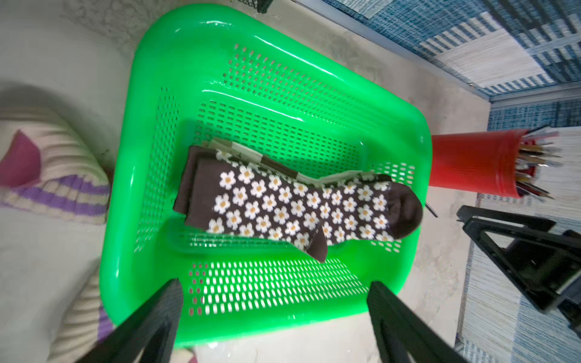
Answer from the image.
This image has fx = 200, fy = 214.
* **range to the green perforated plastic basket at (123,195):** 14 centimetres
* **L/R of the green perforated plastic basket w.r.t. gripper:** Left
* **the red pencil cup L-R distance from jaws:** Right: 33 centimetres
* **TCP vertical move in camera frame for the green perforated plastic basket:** Up
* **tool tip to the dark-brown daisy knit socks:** 16 centimetres
